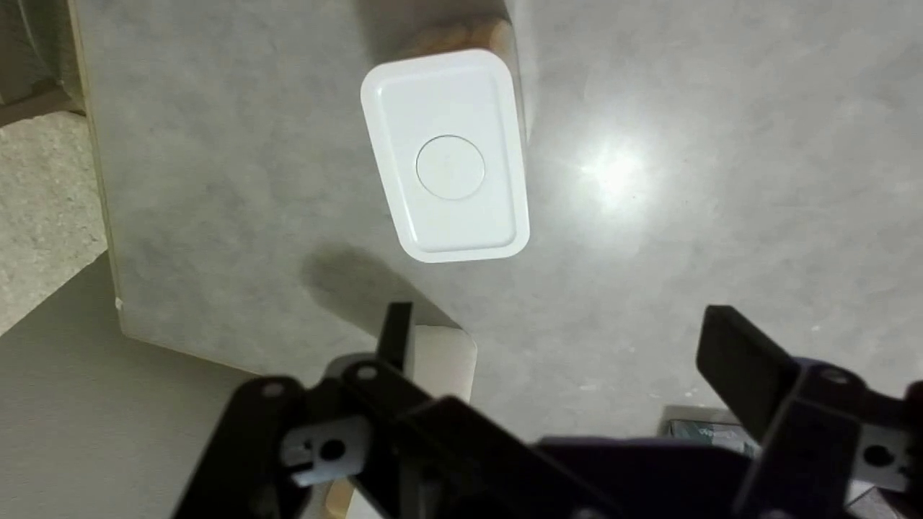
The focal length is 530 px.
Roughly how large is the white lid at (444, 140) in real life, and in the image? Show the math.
Actual size: about 15.9 cm
Edges: (432, 55), (463, 260)
Apparent size = sqrt((463 - 432)^2 + (260 - 55)^2) = 207 px
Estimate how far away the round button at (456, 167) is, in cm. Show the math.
Actual size: about 5.0 cm
Edges: (417, 167), (484, 167)
Apparent size = 484 - 417 = 67 px
Depth = focal length * actual size / apparent size = 530 * 5.0 / 67 = 39.6 cm
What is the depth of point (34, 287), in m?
2.048
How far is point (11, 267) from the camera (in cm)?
200.1
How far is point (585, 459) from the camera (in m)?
0.092
